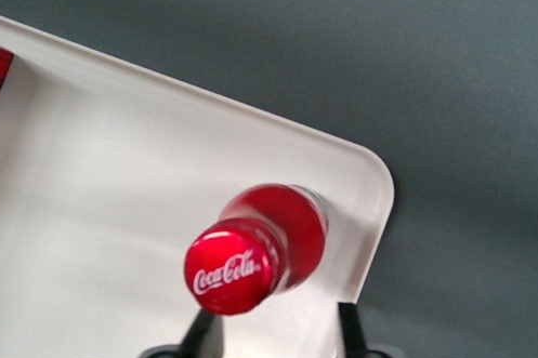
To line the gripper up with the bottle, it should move 0 mm left and 39 mm up.
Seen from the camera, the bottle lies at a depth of 121 mm.
